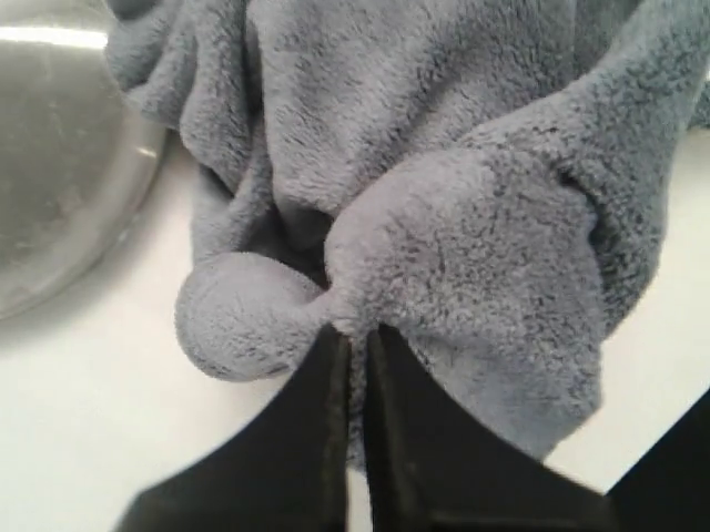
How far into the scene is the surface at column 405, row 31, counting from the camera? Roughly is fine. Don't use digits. One hundred fifty-eight millimetres
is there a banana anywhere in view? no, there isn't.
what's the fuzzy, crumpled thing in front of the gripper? it's a soft grey towel or cloth.
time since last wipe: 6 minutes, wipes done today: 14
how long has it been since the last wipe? 6 minutes
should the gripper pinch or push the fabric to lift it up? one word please pinch
